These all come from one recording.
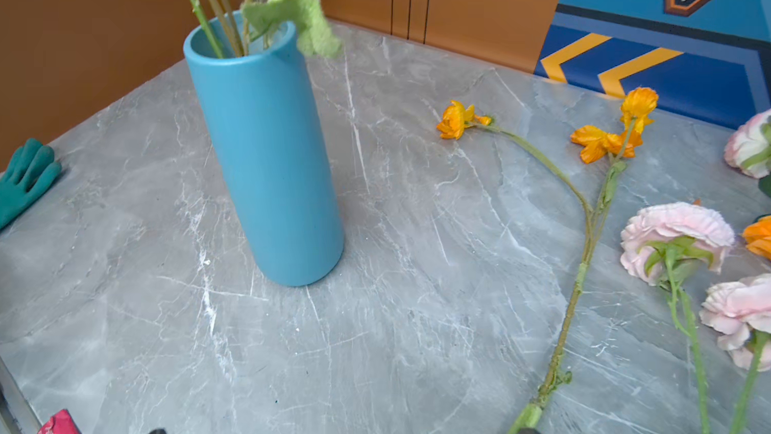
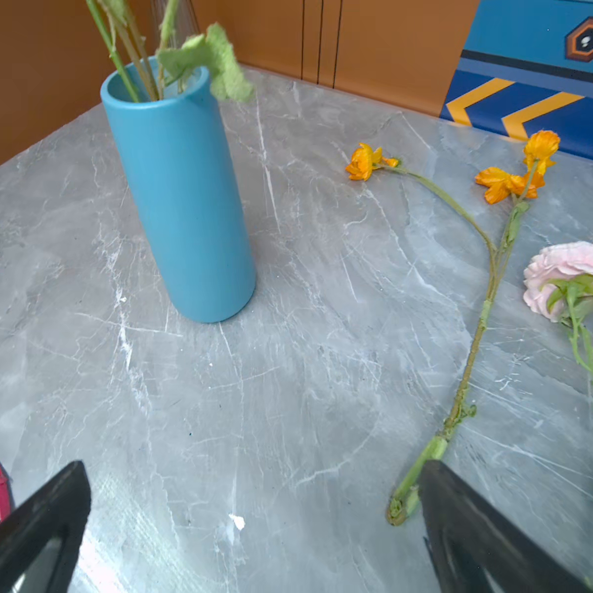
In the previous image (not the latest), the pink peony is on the right.
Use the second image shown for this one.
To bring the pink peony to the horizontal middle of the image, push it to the left.
